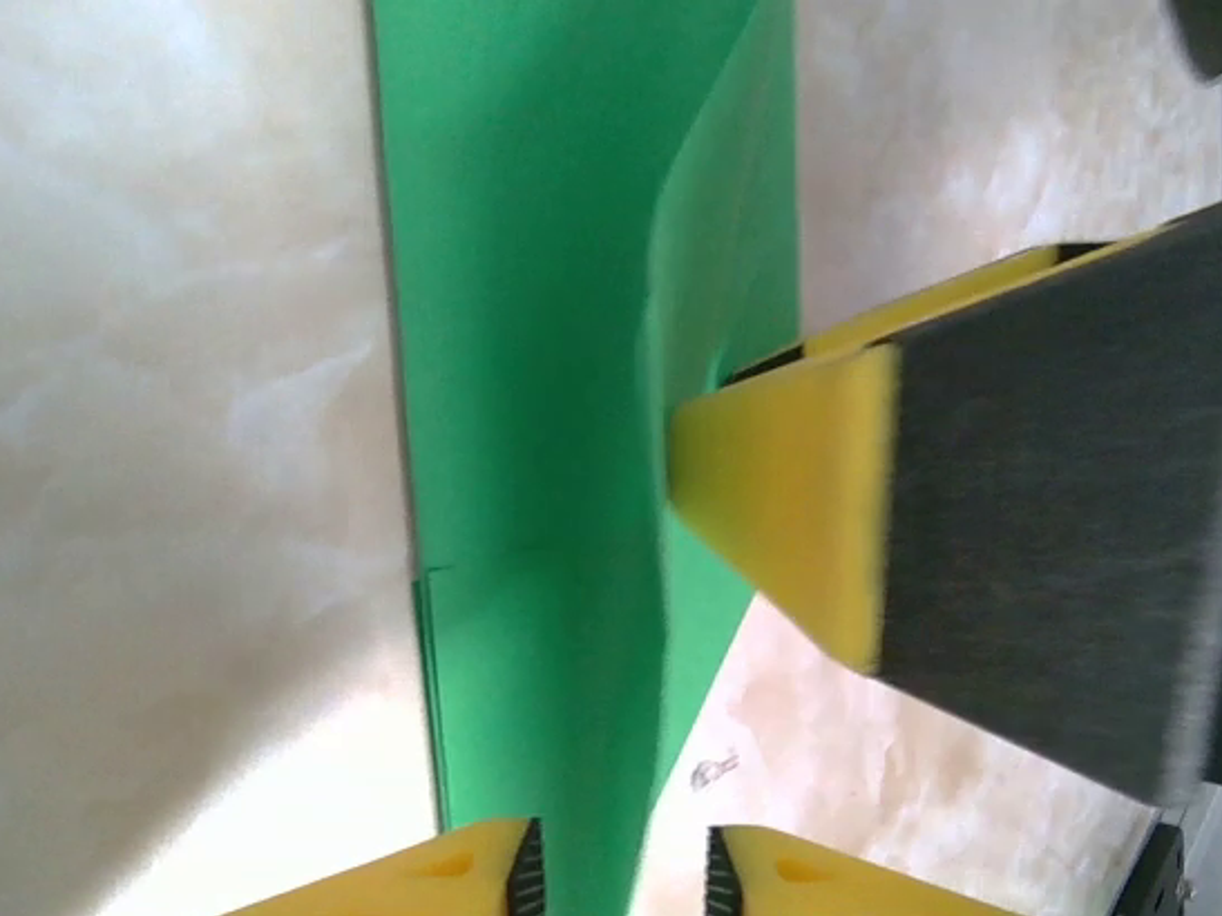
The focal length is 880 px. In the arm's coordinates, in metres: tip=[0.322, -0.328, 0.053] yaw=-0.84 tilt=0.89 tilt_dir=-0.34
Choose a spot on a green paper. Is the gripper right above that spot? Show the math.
Green paper: pixel (593, 155)
Spot straight below the gripper: (410, 774)
Error right in the picture ≈ 0.033 m
Error up in the picture ≈ 0.092 m
Picture right, in the arm's axes = (cos(yaw), sin(yaw)) = (cos(-0.84), sin(-0.84)) = (0.667, -0.745)
Picture up, in the arm's axes = (-sin(yaw), cos(yaw)) = (0.745, 0.667)
Move = error right * picture right + error up * picture up = 0.033 * (0.667, -0.745) + 0.092 * (0.745, 0.667) = (0.091, 0.037) m
New position = tip + move = (0.322, -0.328) + (0.091, 0.037) = (0.413, -0.291) m
Length of the move = sqrt(0.091^2 + 0.037^2) = 0.098 m
Lined up (within 0.02 m)? 0.098 >= 0.02, so no
